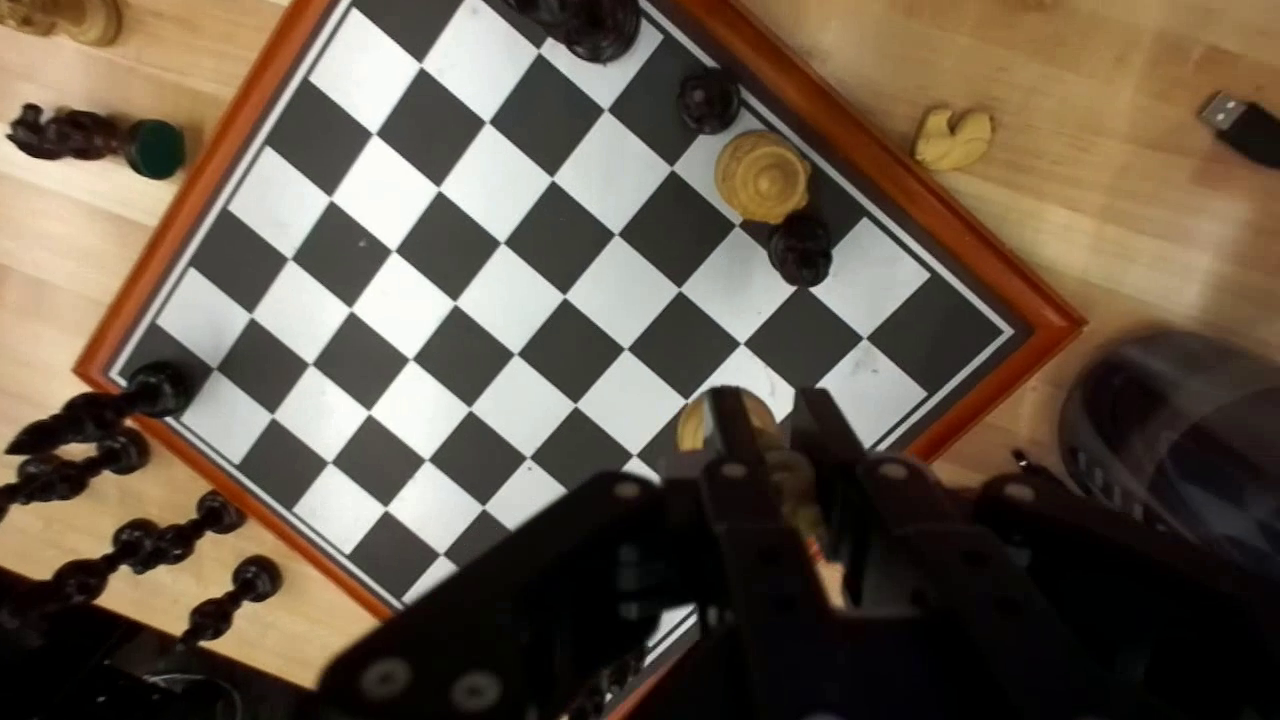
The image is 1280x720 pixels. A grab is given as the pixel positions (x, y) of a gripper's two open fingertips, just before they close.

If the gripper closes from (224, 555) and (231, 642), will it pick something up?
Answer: Yes

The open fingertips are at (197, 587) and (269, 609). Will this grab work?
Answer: Yes

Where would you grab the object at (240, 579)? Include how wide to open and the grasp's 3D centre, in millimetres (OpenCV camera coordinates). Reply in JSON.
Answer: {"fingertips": [[208, 571], [261, 625]], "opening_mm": 43, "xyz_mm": [-232, 136, 419]}

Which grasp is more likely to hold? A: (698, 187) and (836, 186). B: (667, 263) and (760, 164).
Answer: A

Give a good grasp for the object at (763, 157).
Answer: [[718, 232], [813, 126]]

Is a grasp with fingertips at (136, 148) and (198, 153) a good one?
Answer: Yes

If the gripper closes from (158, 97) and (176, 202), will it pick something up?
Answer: Yes

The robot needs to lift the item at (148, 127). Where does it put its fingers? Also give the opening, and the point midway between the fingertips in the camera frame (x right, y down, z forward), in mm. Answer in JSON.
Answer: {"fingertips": [[165, 107], [168, 192]], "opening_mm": 42, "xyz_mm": [-243, -108, 376]}

